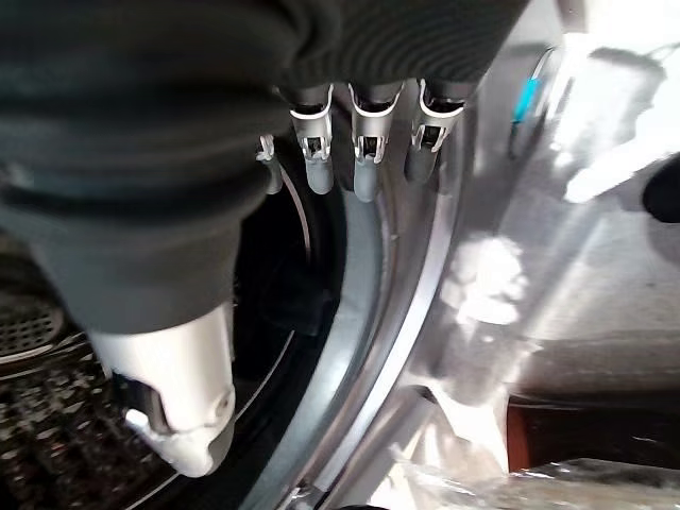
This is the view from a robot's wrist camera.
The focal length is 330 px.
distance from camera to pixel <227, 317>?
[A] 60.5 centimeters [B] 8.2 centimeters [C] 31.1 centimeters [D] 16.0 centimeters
B
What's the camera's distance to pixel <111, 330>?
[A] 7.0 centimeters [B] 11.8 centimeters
A
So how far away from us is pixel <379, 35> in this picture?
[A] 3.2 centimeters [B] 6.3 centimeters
B
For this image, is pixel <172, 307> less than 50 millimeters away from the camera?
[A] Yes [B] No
B
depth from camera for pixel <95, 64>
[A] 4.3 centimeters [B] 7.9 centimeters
A
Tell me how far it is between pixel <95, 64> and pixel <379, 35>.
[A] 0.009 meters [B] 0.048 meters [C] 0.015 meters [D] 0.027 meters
B
